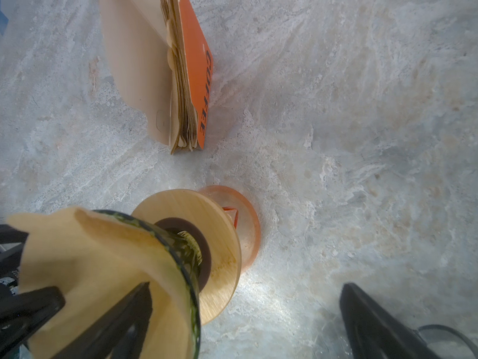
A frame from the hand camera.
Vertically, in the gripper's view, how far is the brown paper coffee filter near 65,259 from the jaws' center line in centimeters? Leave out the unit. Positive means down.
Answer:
-0.7
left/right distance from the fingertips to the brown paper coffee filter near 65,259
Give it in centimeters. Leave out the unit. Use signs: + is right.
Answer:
-9.1
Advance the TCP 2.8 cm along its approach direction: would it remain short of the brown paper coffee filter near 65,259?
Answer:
no
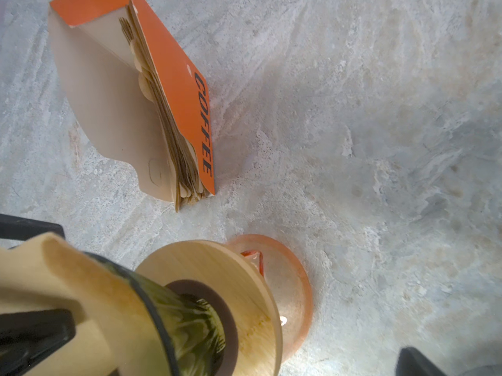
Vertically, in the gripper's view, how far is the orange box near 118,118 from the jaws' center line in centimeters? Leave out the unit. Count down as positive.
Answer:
-5.6
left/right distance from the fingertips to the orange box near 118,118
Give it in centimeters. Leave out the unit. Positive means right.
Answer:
-12.4
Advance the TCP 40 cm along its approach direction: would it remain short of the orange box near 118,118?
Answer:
no
